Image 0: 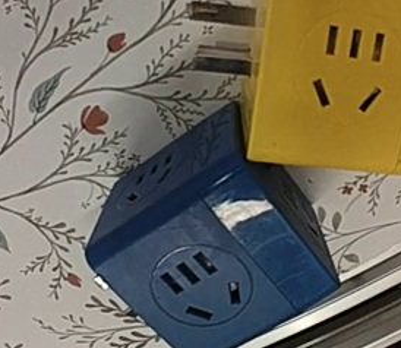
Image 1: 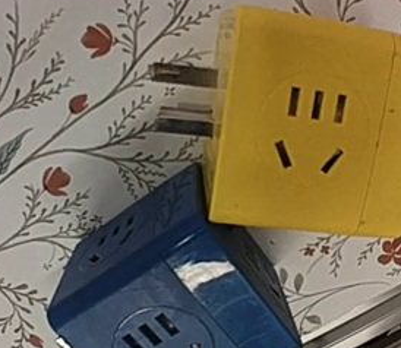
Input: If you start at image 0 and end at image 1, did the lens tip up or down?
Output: up
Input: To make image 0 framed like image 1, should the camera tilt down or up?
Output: up
